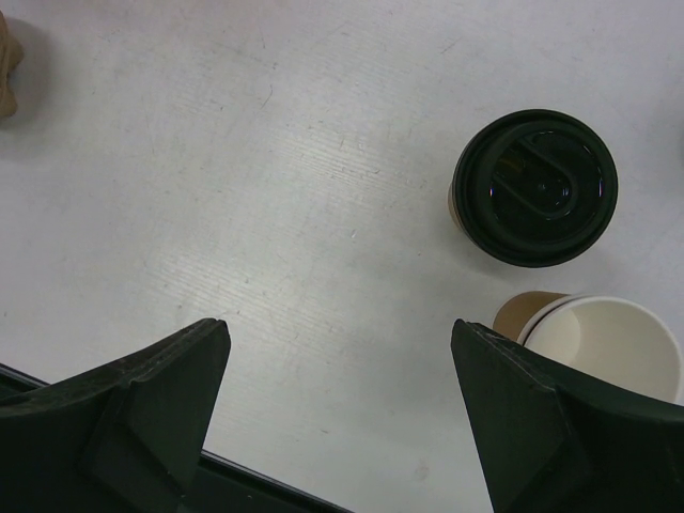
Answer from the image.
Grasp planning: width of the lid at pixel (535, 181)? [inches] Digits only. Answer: 3.4
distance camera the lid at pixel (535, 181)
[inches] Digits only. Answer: 8.9
